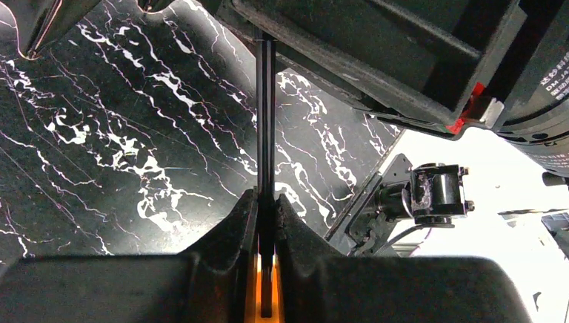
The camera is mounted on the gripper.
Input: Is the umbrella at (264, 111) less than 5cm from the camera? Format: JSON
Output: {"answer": false}
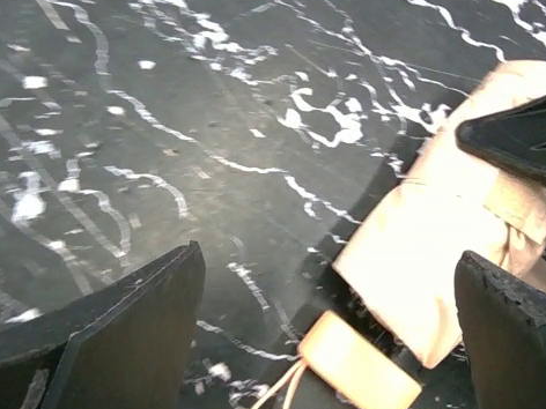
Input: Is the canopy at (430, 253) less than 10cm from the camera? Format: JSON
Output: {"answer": false}
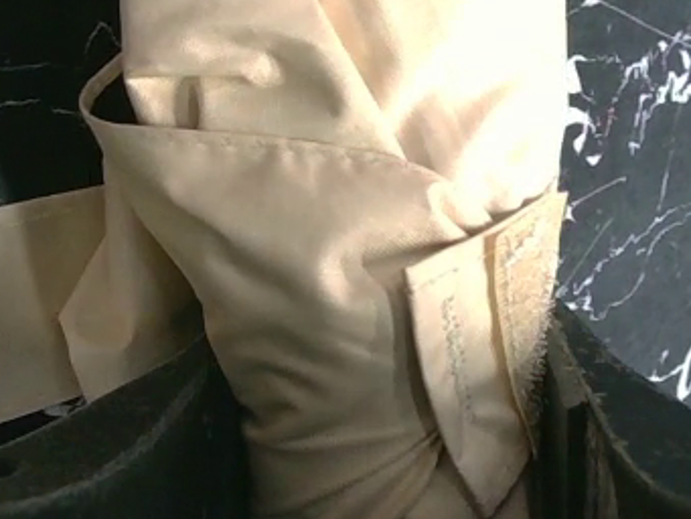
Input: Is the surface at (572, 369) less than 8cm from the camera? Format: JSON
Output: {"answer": false}
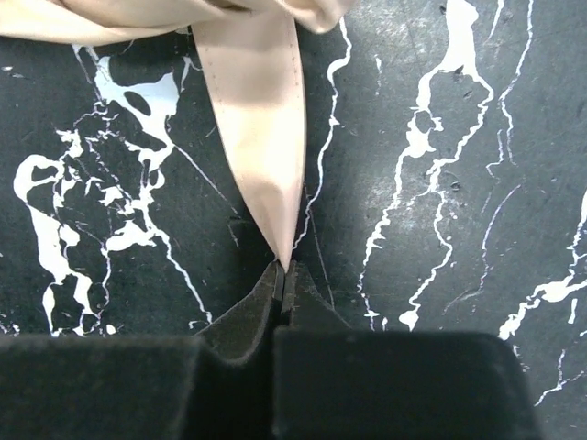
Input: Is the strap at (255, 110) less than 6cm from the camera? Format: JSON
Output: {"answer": false}
